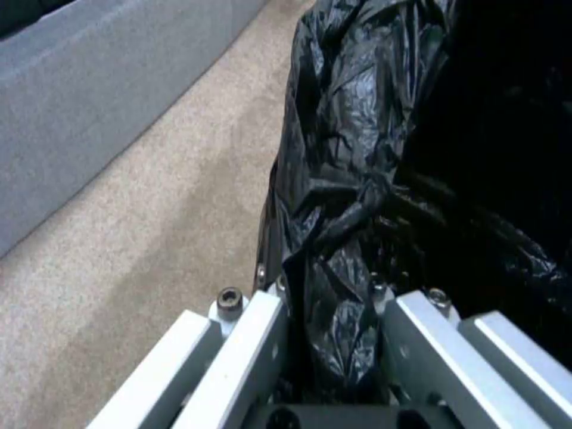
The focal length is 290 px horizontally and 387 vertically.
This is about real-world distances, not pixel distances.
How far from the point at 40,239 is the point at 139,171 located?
155 mm

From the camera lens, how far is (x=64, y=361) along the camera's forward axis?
357 millimetres

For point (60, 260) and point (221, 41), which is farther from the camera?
point (221, 41)

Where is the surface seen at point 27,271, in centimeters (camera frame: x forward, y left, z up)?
(39.9, 35.8, -6.1)

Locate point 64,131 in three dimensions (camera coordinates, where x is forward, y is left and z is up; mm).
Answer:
(398, 306, 86)

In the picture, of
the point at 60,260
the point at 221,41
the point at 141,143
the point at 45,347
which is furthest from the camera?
the point at 221,41

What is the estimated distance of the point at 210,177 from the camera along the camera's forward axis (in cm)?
51.3

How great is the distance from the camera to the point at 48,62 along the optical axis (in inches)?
13.78

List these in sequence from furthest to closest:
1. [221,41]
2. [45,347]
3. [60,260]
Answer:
[221,41] > [60,260] > [45,347]

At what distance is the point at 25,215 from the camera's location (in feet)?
1.30

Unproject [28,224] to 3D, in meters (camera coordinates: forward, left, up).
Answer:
(0.406, 0.364, -0.011)

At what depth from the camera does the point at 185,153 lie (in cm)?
53.0

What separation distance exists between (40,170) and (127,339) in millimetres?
209

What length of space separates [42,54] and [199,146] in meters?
0.24

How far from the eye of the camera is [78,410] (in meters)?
0.34

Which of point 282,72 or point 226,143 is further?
point 282,72

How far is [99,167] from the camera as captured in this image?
471 mm

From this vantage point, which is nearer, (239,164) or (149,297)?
(149,297)

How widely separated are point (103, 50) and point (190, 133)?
0.572ft

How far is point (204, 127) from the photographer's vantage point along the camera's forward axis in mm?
563

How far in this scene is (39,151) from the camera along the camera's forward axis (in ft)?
1.24

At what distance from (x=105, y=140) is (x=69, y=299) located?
0.19 meters

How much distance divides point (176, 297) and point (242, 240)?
11.8 centimetres
